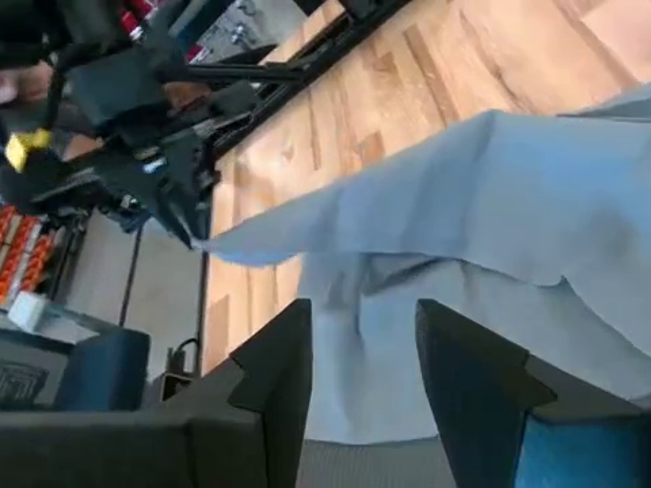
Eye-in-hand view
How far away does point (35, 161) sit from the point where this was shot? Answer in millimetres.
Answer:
283 millimetres
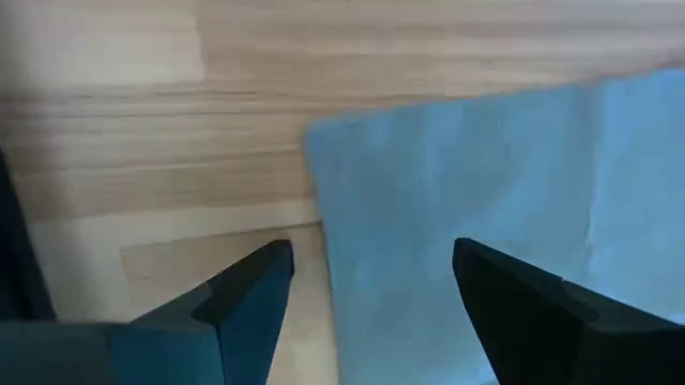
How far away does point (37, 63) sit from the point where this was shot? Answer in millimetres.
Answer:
78 millimetres
